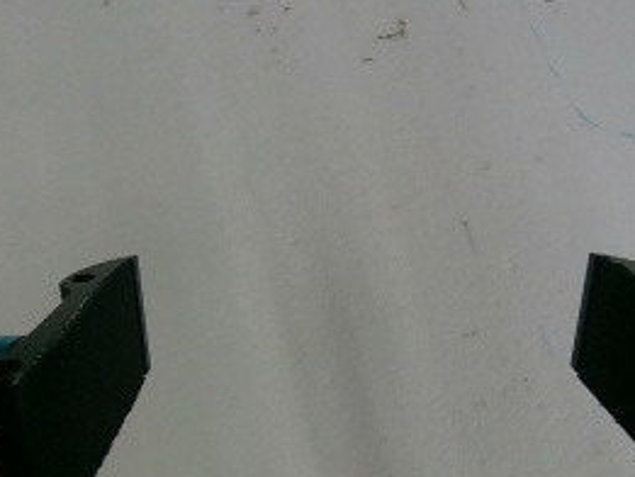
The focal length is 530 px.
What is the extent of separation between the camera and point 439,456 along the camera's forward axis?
0.20m

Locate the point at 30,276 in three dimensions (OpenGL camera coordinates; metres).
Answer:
(-0.121, -0.016, -0.219)

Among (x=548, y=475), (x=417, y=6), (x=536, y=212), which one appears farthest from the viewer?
(x=417, y=6)

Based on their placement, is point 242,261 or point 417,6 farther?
point 417,6

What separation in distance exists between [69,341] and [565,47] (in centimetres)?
24.2

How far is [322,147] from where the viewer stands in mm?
230

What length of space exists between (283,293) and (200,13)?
0.14 metres

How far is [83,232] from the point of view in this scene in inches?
8.76

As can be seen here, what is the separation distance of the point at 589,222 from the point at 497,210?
3.8cm

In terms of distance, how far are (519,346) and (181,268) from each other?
141 mm

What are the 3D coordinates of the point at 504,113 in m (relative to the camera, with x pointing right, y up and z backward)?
(0.081, 0.054, -0.233)

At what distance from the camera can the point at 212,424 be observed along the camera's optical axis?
0.21 meters

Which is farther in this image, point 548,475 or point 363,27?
point 363,27

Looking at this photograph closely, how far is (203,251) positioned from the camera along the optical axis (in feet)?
0.72

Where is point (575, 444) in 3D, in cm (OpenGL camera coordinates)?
(9.9, -7.9, -20.4)

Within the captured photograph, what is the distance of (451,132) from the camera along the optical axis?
23.1cm

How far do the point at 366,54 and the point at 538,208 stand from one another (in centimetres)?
10.0

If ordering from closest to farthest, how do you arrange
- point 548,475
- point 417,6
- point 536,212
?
point 548,475, point 536,212, point 417,6

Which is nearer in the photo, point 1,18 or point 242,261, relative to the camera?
point 242,261

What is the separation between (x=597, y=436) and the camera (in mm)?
204

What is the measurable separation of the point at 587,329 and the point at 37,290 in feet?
0.67

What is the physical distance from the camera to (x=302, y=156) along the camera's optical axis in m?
0.23

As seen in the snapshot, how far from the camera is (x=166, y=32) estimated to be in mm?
241
